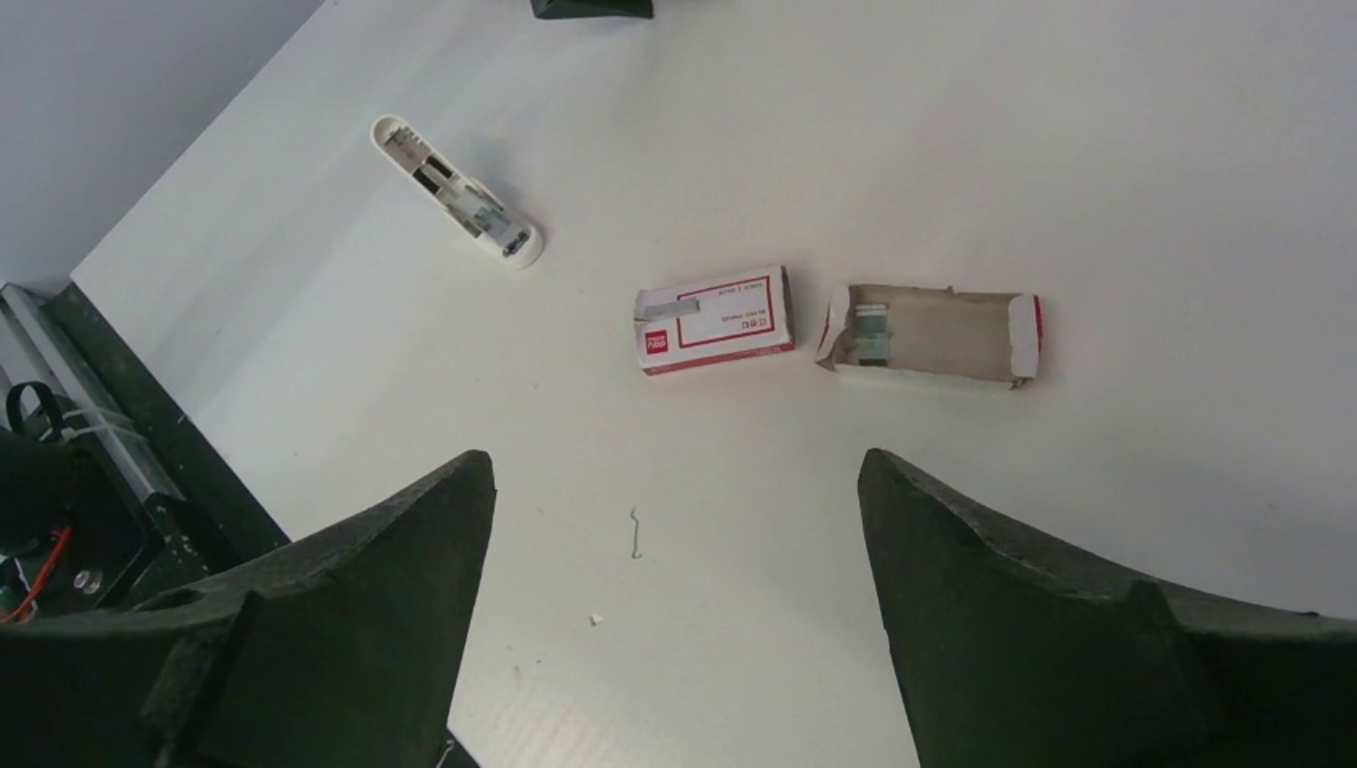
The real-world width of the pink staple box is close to 0.038 m.
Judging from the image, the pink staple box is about 0.069 m long.
